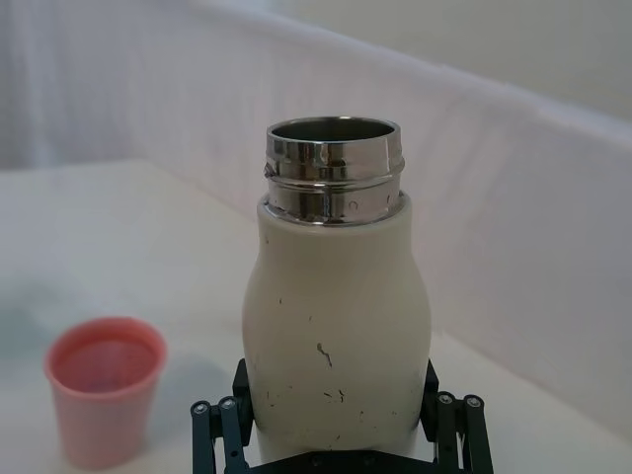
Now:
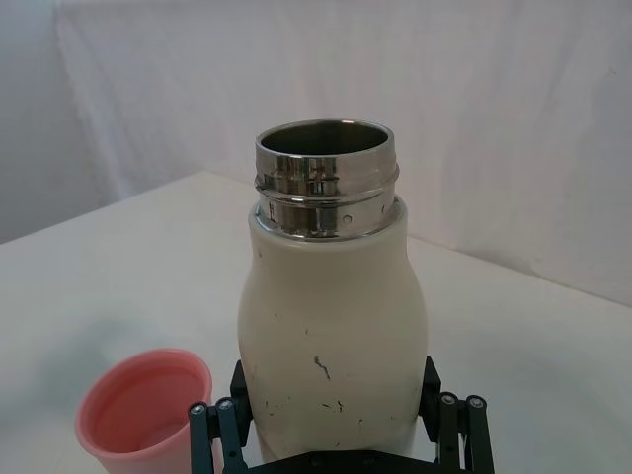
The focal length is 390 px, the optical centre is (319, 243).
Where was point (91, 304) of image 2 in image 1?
[18, 267]
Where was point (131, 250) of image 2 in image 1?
[65, 223]
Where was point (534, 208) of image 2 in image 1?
[430, 262]
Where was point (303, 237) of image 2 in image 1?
moved
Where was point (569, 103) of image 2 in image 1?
[467, 190]
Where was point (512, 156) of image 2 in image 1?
[421, 218]
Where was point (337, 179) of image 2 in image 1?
moved
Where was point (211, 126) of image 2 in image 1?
[168, 124]
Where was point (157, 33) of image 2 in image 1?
[135, 23]
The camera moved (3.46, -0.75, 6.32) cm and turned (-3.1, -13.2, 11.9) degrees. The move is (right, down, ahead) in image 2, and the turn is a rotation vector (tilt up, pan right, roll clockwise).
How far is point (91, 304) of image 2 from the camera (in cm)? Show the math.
Same point in image 1: (18, 267)
Lens distortion: small
With the camera's turn undone = (18, 267) rotated by (3.1, 13.2, -11.9) degrees = (150, 289)
Parallax in x = 150 − 91 = 59 px
Pixels from centre = 150 − 319 = -169 px
Depth = (focal length × move right − pixels from centre × move ahead) ÷ parallax = (390 × 3.46 − (-169) × 6.32) ÷ 59 = (1349.4 − (-1068.08)) ÷ 59 = 2417.48 ÷ 59 = 41.0 cm
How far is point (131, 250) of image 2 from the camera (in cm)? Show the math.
Same point in image 1: (65, 223)
Lens distortion: small
With the camera's turn undone = (65, 223) rotated by (3.1, 13.2, -11.9) degrees = (176, 244)
Parallax in x = 176 − 131 = 45 px
Pixels from centre = 176 − 319 = -143 px
Depth = (focal length × move right − pixels from centre × move ahead) ÷ parallax = (390 × 3.46 − (-143) × 6.32) ÷ 45 = (1349.4 − (-903.76)) ÷ 45 = 2253.16 ÷ 45 = 50.1 cm
